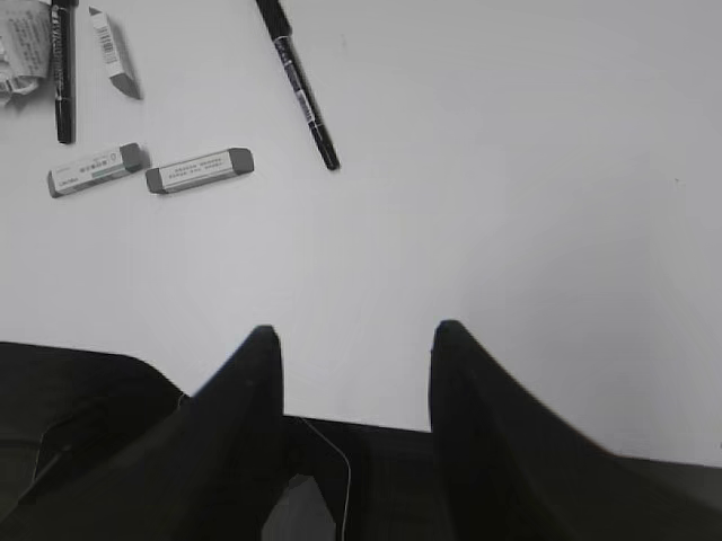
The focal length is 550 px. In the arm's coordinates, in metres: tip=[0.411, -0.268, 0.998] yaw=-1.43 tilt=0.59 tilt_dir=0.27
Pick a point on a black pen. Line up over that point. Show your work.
Black pen: at (279, 28)
Spot straight below the gripper: (381, 345)
Offset right in the image: about -0.061 m
Offset up in the image: about 0.198 m
Image right, in the arm's axes = (cos(yaw), sin(yaw)) = (cos(-1.43), sin(-1.43)) = (0.140, -0.990)
Image up, in the arm's axes = (-sin(yaw), cos(yaw)) = (0.990, 0.140)
Move = offset right * image right + offset up * image up = -0.061 * (0.140, -0.990) + 0.198 * (0.990, 0.140) = (0.187, 0.088) m
Target = tip + move = (0.411, -0.268) + (0.187, 0.088) = (0.598, -0.180) m
Distance to move = sqrt(0.187^2 + 0.088^2) = 0.207 m
Already lined up (within 0.02 m)? 0.207 >= 0.02, so no
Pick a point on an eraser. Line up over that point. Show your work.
Eraser: at (231, 162)
Spot straight below the gripper: (381, 345)
Offset right in the image: about -0.088 m
Offset up in the image: about 0.111 m
Image right, in the arm's axes = (cos(yaw), sin(yaw)) = (cos(-1.43), sin(-1.43)) = (0.140, -0.990)
Image up, in the arm's axes = (-sin(yaw), cos(yaw)) = (0.990, 0.140)
Move = offset right * image right + offset up * image up = -0.088 * (0.140, -0.990) + 0.111 * (0.990, 0.140) = (0.098, 0.103) m
Target = tip + move = (0.411, -0.268) + (0.098, 0.103) = (0.509, -0.165) m
Distance to move = sqrt(0.098^2 + 0.103^2) = 0.142 m
Already lined up (within 0.02 m)? 0.142 >= 0.02, so no
